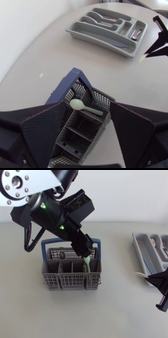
Estimate the true distance between the pale green spoon at (82, 107) and point (5, 72).
a: 355mm b: 575mm c: 932mm
b
please estimate depth for the pale green spoon at (82, 107)
a: 150mm b: 391mm c: 242mm
c
What's the z-distance of point (142, 67) from the camera?
a: 228mm b: 86mm c: 140mm d: 371mm
d
Check the photo: how much farther is point (5, 72) than point (114, 105)?
a: 431mm b: 773mm
a
Quick sanity check: point (46, 132) more than 100mm out from the camera?
a: No b: Yes
a
